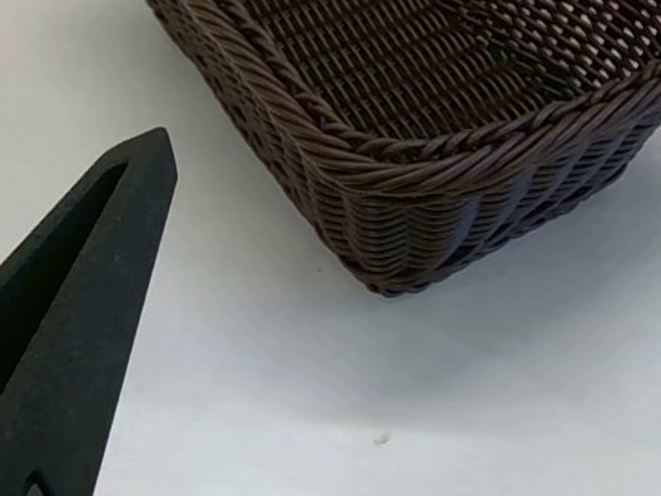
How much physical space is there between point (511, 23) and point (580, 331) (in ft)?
0.669

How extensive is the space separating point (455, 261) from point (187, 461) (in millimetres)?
139

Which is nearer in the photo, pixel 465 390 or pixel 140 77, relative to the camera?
pixel 465 390

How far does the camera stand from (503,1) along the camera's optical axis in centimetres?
47.1

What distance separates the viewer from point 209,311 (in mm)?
350

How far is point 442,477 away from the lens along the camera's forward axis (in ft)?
1.009

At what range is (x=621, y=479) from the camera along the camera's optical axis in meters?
0.312

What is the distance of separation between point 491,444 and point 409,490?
0.039 m

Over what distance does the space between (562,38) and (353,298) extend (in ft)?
0.655

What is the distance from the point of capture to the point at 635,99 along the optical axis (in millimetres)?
308

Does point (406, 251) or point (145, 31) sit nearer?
point (406, 251)

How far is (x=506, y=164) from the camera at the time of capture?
0.927 feet

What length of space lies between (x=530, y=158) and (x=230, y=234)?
0.494ft

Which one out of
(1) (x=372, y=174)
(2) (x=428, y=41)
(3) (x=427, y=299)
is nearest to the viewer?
(1) (x=372, y=174)

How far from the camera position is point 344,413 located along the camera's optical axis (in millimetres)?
322

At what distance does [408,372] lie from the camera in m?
0.337

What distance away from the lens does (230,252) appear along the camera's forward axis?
14.64 inches

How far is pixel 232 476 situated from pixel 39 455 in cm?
23.3

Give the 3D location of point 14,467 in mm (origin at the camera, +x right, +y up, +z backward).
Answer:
(-29, -20, -73)

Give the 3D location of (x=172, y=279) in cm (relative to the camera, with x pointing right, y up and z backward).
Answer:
(-6.9, -1.4, -36.0)

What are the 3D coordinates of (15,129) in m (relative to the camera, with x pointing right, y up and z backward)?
(-0.163, 0.061, -0.414)

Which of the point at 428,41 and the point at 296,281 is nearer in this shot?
the point at 296,281

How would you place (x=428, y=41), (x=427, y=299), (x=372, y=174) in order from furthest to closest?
(x=428, y=41), (x=427, y=299), (x=372, y=174)
